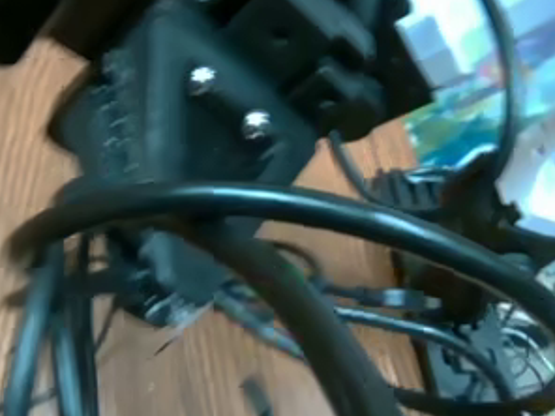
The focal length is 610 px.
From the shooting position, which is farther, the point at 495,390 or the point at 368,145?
the point at 368,145

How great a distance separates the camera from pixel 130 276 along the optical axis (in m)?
0.145

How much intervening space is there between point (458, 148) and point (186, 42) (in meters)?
1.204

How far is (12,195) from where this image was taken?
0.532 m

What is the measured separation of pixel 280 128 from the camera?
0.591 feet

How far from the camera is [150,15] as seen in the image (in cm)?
16.6

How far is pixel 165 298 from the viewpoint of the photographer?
0.476 ft

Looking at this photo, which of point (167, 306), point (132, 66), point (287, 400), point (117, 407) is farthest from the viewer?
point (287, 400)

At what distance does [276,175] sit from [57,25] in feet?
0.283

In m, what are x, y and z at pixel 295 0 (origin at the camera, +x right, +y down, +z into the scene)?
(0.004, -0.058, 0.176)

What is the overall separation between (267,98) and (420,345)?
38.8cm

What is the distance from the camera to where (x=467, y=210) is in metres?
0.447

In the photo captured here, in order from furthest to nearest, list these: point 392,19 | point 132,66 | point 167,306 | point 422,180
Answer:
point 422,180
point 392,19
point 132,66
point 167,306

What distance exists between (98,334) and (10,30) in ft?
1.131

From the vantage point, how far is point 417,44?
27.9 centimetres

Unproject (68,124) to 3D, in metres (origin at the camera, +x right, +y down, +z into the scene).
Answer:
(-0.067, -0.027, 0.192)

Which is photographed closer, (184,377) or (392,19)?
(392,19)

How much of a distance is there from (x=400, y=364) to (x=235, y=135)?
15.60 inches

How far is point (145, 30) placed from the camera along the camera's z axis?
16.6 cm

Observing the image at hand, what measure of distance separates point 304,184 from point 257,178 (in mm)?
448

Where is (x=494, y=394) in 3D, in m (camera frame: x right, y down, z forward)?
(0.172, 0.150, 0.497)

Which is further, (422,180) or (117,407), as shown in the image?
(422,180)

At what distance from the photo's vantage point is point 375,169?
25.92 inches
